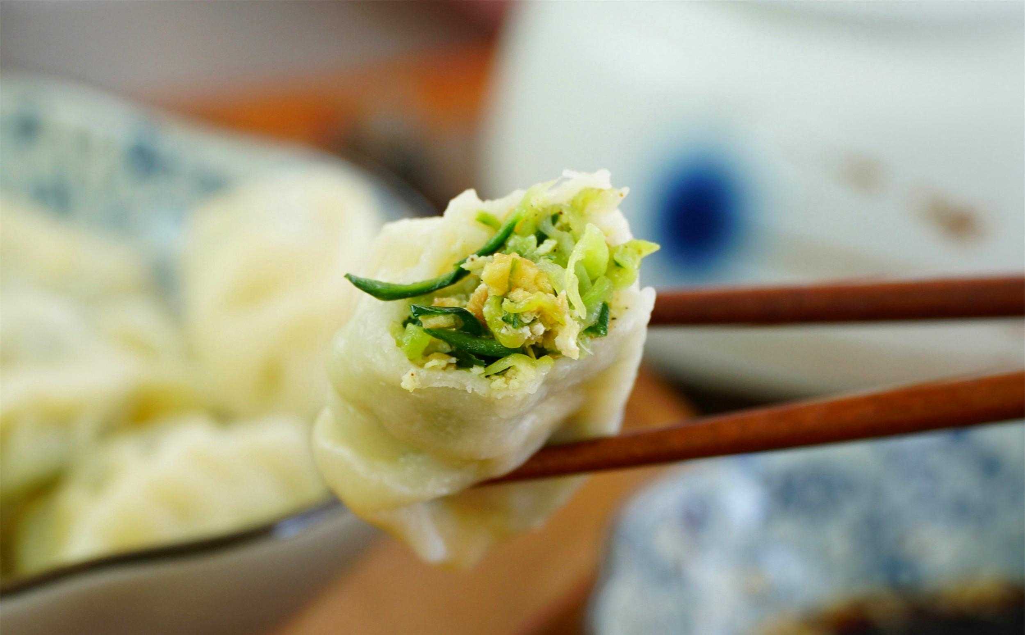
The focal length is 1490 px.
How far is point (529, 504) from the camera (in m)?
0.193
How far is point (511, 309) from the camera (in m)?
0.145
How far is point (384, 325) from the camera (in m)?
0.159
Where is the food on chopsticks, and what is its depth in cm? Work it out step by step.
Location: (483, 362)
Endpoints: (372, 521), (606, 174)
Size in the image = √((606 - 372)² + (521 - 174)²) = 419 px
Real size ≈ 4.5 cm
Distance from the camera = focal length · real size / size in the image = 1490 · 4.5 / 419 = 16.0 cm
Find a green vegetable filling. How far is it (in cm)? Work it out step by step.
Location: (519, 291)
Endpoints: (399, 346), (657, 245)
Size in the image = √((657 - 399)² + (346 - 245)²) = 277 px
Real size ≈ 2.8 cm
Distance from the camera = focal length · real size / size in the image = 1490 · 2.8 / 277 = 15.1 cm
